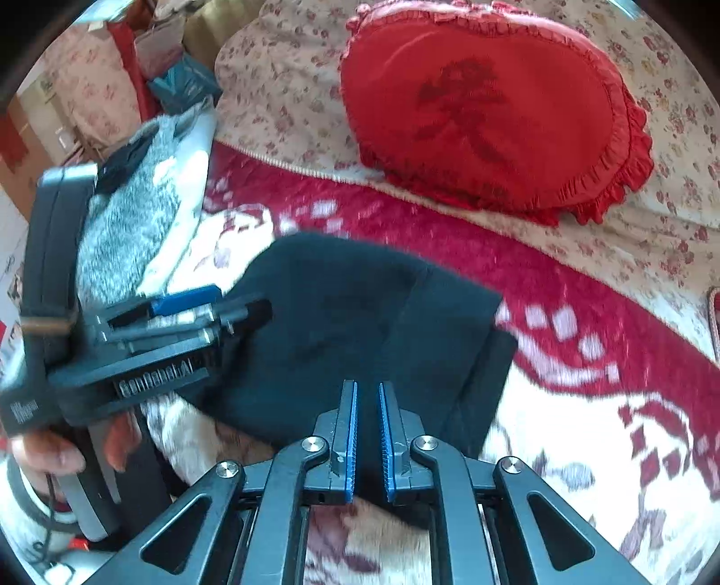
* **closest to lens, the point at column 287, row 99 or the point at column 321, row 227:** the point at column 321, row 227
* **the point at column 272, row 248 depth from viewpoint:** 20 centimeters
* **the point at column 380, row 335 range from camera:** 15 centimeters
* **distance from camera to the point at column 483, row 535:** 4 centimeters
